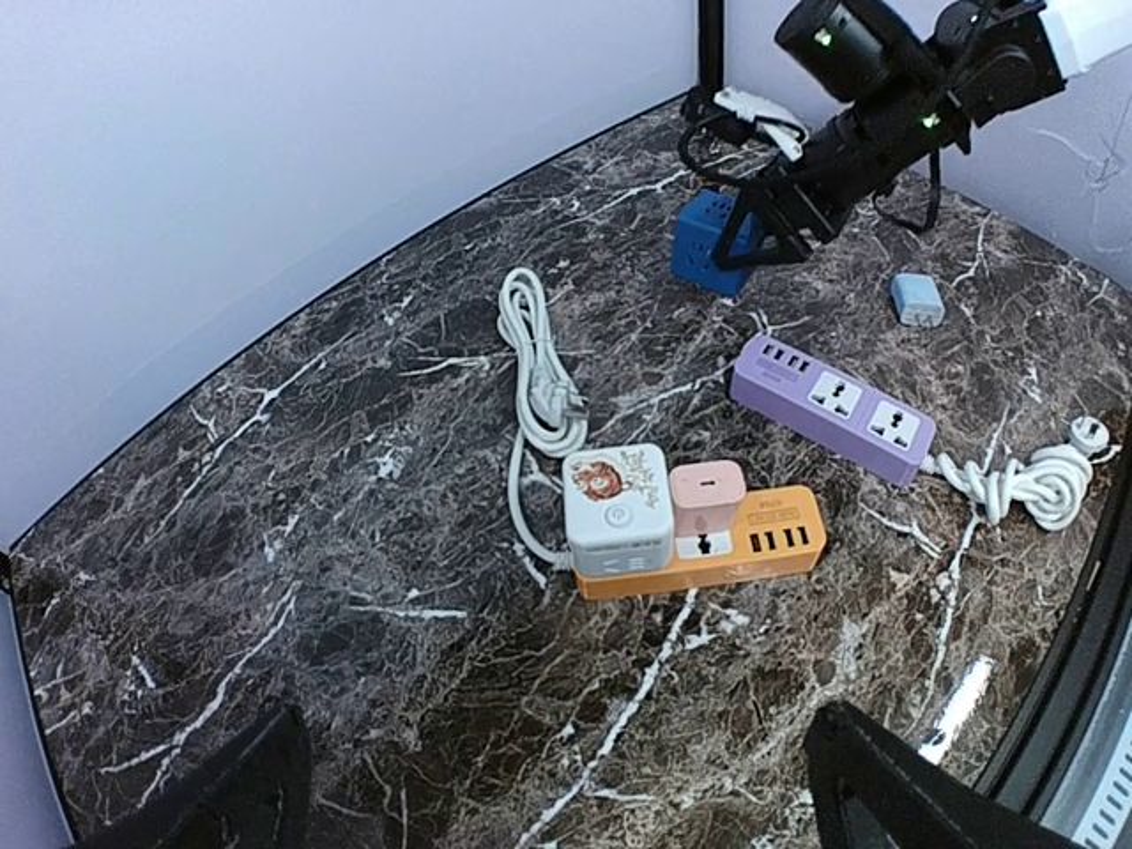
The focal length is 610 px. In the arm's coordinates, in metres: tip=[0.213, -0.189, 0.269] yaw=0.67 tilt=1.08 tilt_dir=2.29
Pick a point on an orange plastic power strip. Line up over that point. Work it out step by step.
Orange plastic power strip: at (780, 529)
Where the gripper would land: (611, 805)
Error right in the image ≈ 0.114 m
Error up in the image ≈ 0.153 m
Image right, in the arm's axes = (cos(yaw), sin(yaw)) = (cos(0.67), sin(0.67)) = (0.784, 0.621)
Image up, in the arm's axes = (-sin(yaw), cos(yaw)) = (-0.621, 0.784)
Move = error right · image right + error up · image up = 0.114 · (0.784, 0.621) + 0.153 · (-0.621, 0.784) = (-0.006, 0.191) m
Goal = tip + move = (0.213, -0.189) + (-0.006, 0.191) = (0.207, 0.002) m
Distance to move = √((-0.006)² + 0.191²) = 0.191 m
Lined up to begin with (within 0.02 m)? 0.191 ≥ 0.02, so no
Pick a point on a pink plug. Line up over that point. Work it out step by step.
Pink plug: at (710, 490)
Where the gripper would land: (611, 805)
Error right in the image ≈ 0.065 m
Error up in the image ≈ 0.160 m
Image right, in the arm's axes = (cos(yaw), sin(yaw)) = (cos(0.67), sin(0.67)) = (0.784, 0.621)
Image up, in the arm's axes = (-sin(yaw), cos(yaw)) = (-0.621, 0.784)
Move = error right · image right + error up · image up = 0.065 · (0.784, 0.621) + 0.160 · (-0.621, 0.784) = (-0.048, 0.166) m
Goal = tip + move = (0.213, -0.189) + (-0.048, 0.166) = (0.165, -0.023) m
Distance to move = √((-0.048)² + 0.166²) = 0.173 m
Lined up to begin with (within 0.02 m)? 0.173 ≥ 0.02, so no
